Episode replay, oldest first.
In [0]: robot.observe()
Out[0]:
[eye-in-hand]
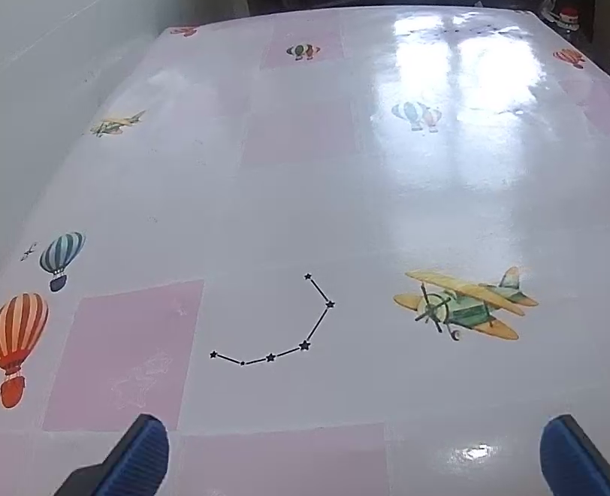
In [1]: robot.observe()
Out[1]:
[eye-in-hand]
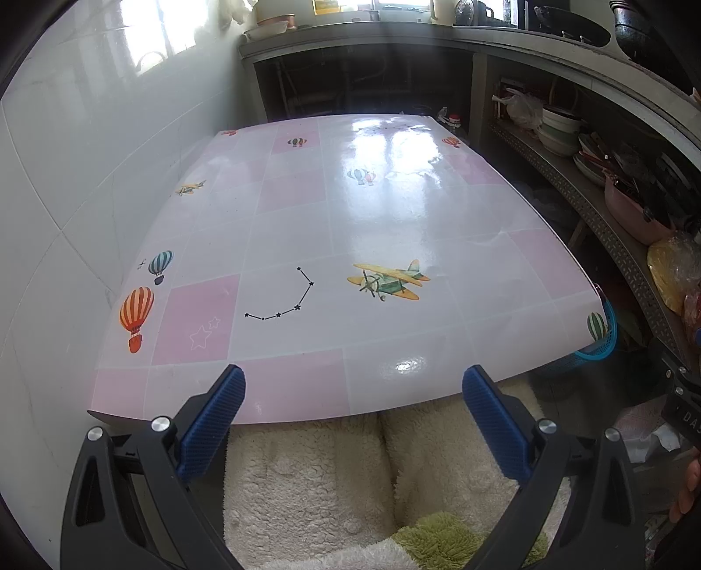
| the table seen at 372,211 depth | 301 millimeters |
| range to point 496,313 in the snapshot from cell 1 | 202 millimeters |
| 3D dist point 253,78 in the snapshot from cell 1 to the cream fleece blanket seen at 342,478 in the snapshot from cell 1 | 1393 millimeters |
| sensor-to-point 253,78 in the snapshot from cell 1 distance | 872 millimeters |
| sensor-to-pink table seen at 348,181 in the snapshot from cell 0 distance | 310 millimeters |
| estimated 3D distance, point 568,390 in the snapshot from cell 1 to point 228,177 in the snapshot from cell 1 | 972 millimeters |
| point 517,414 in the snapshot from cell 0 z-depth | 171 millimeters |
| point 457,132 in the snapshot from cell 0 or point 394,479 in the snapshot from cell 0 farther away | Point 457,132 in the snapshot from cell 0 |
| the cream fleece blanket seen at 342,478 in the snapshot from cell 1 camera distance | 172 millimeters |
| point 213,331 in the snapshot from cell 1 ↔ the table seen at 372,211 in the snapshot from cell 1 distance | 214 millimeters |
